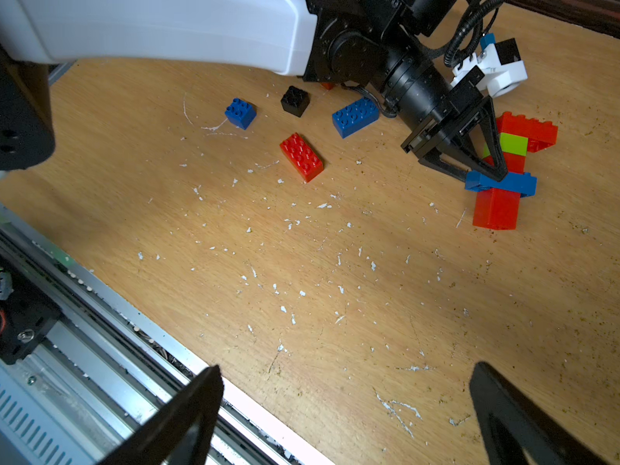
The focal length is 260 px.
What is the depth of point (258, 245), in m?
0.35
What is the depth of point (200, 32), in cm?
19.0
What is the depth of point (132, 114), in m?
0.43
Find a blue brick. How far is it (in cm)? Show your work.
Pixel: (352, 118)
Endpoints: (335, 127), (375, 105)
Size in pixels = sqrt((375 - 335)^2 + (127 - 105)^2) = 46 px
True size: about 6.5 cm
Distance from the camera = focal length * true size / size in pixels = 260 * 6.5 / 46 = 36.7 cm
